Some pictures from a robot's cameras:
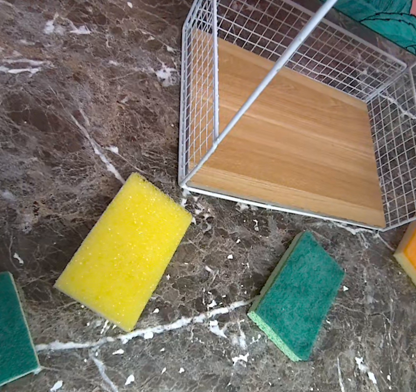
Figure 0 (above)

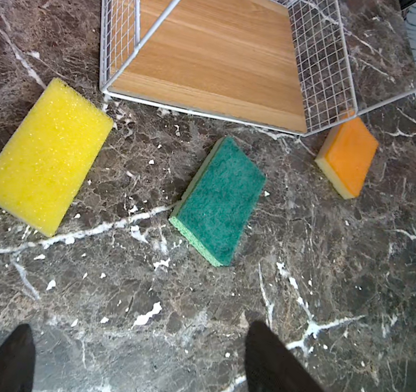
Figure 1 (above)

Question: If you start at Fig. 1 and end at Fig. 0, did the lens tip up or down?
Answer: Up.

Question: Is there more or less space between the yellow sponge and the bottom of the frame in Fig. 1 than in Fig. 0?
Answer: More.

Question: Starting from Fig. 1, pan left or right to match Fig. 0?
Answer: Left.

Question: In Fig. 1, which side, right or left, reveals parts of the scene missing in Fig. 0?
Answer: Right.

